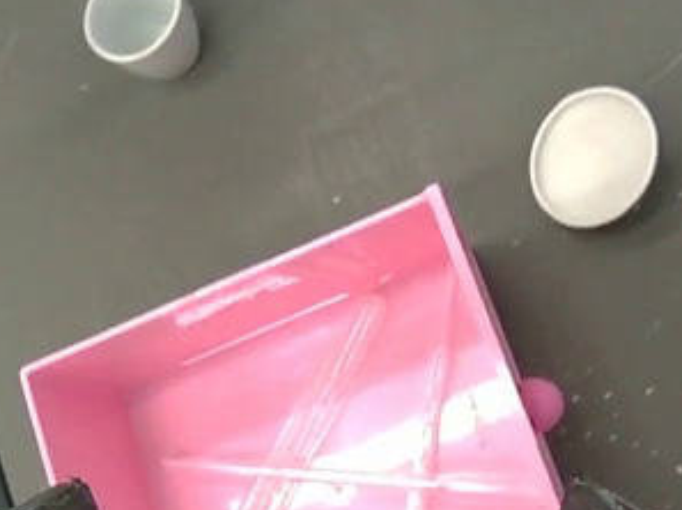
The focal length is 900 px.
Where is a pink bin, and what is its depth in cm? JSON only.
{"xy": [306, 446], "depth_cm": 36.9}
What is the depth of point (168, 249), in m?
0.40
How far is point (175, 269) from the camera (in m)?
0.40
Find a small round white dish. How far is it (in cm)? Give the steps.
Location: (595, 148)
Edge pixels: (593, 88), (593, 226)
Size in pixels = 226 - 88 = 138 px
True size ≈ 5.2 cm
Depth = focal length × true size / size in pixels = 900 × 5.2 / 138 = 33.9 cm
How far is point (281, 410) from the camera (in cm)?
37.4
